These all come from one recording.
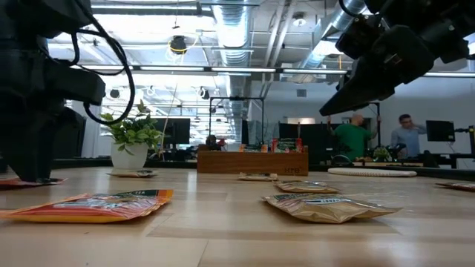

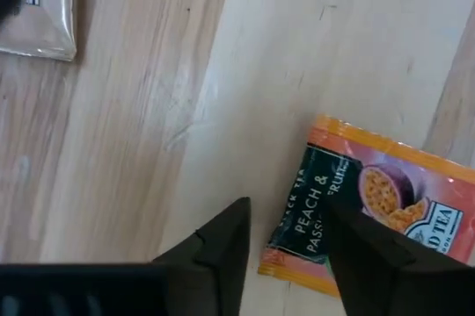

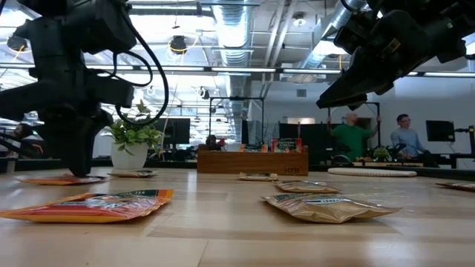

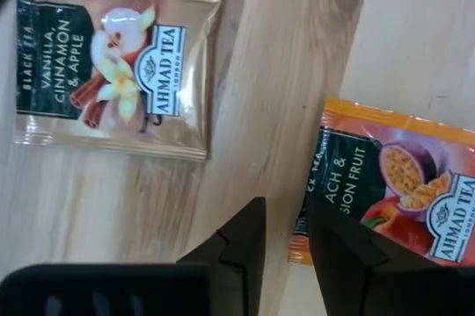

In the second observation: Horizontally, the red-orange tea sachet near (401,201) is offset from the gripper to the right.
